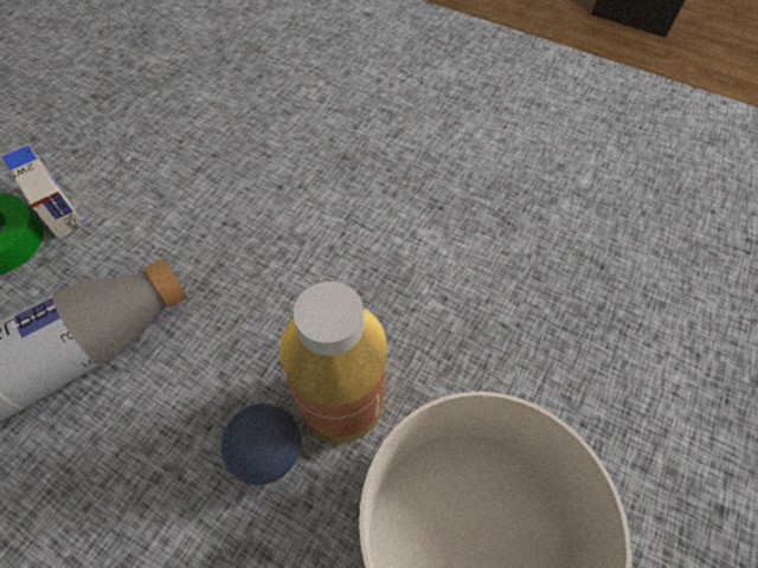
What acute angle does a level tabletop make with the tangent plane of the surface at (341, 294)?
0 deg.

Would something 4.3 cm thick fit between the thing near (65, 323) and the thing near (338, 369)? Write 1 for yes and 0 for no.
1

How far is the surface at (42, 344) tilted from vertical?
57 deg.

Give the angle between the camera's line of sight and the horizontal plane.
58 deg.

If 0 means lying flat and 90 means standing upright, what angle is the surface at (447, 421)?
87 deg.

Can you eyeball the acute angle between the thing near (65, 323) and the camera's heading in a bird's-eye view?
52 deg.

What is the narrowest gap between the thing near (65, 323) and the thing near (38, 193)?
7.7 cm.

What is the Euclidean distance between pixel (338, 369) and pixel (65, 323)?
16.9 cm.

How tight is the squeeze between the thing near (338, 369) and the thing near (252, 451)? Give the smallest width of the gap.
0.5 cm.

